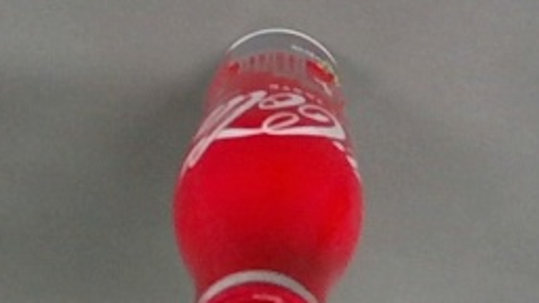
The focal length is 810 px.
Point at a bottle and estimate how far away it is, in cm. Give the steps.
Position in the image: (268, 207)
Opposite edges: (177, 240), (356, 240)
Span in pixels = 356 - 177 = 179 px
True span ≈ 4.6 cm
Depth = focal length × true span / span in pixels = 810 × 4.6 / 179 = 20.8 cm
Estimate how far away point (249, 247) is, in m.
0.190
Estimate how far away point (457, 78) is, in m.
0.326
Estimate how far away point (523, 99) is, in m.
0.328
